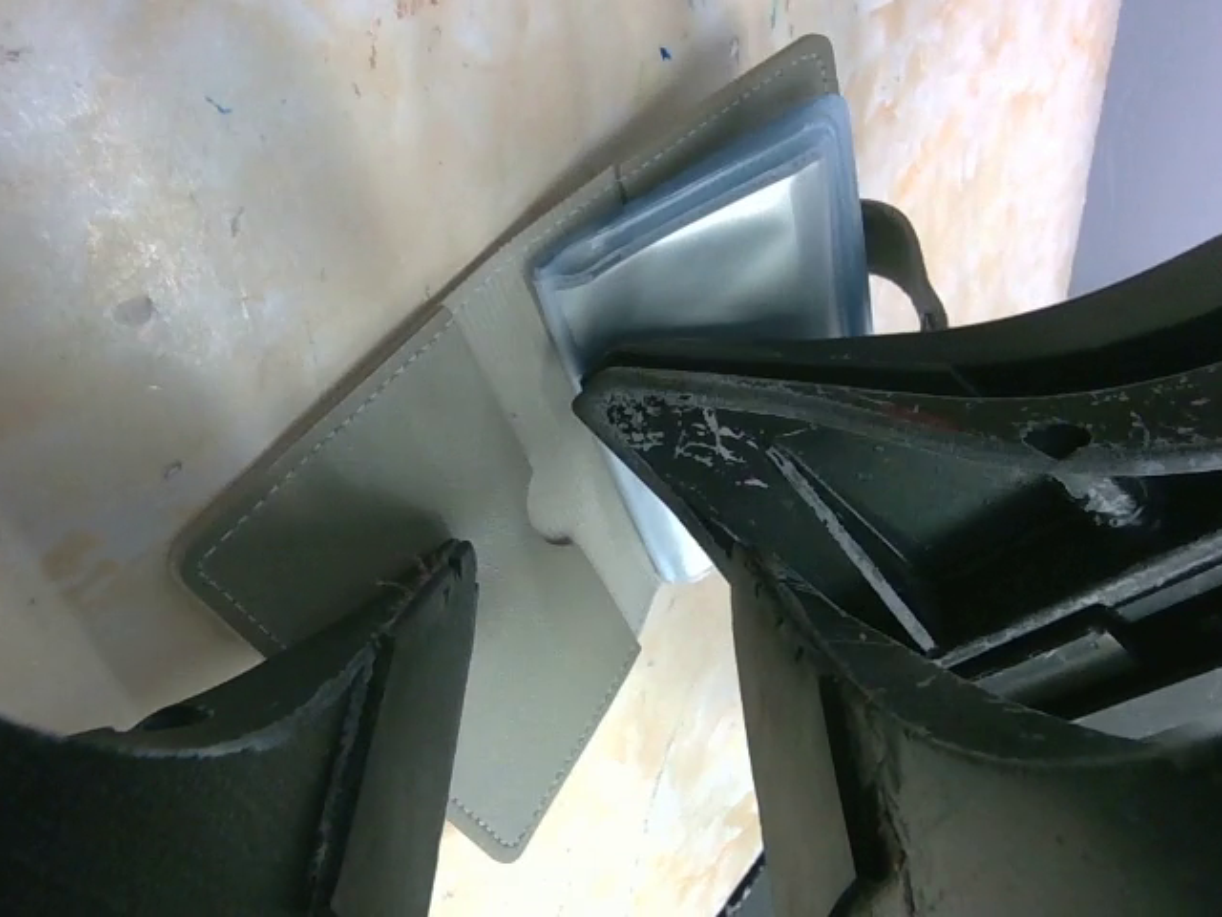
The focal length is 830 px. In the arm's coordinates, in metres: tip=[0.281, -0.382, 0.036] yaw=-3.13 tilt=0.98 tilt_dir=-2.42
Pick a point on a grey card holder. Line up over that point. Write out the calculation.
Grey card holder: at (445, 449)
Going straight down, the gripper lands at: (508, 531)
Error right in the picture: about -0.015 m
Error up in the picture: about 0.020 m
Picture right, in the arm's axes = (cos(yaw), sin(yaw)) = (cos(-3.13), sin(-3.13)) = (-1.000, -0.012)
Picture up, in the arm's axes = (-sin(yaw), cos(yaw)) = (0.012, -1.000)
Move = error right * picture right + error up * picture up = -0.015 * (-1.000, -0.012) + 0.020 * (0.012, -1.000) = (0.015, -0.020) m
Goal = tip + move = (0.281, -0.382) + (0.015, -0.020) = (0.296, -0.402) m
Distance to move = sqrt(0.015^2 + (-0.020)^2) = 0.025 m
Lined up before the move (within 0.02 m)? 0.025 >= 0.02, so no
